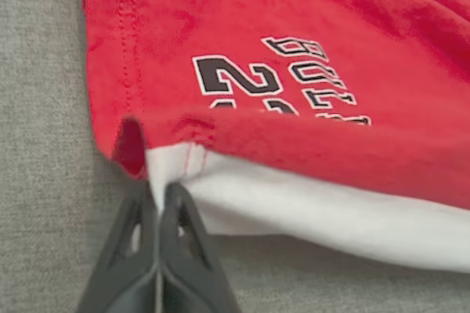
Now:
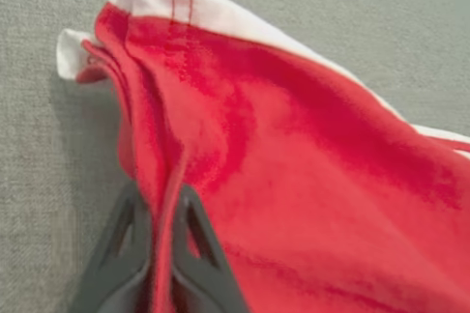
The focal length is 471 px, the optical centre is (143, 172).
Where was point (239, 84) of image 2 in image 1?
out of view
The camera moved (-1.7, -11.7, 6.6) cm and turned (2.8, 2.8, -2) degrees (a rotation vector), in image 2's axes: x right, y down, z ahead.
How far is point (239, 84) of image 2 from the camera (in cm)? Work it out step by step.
Match in image 1: out of view, so can't triangulate
Estimated depth: about 13.1 cm
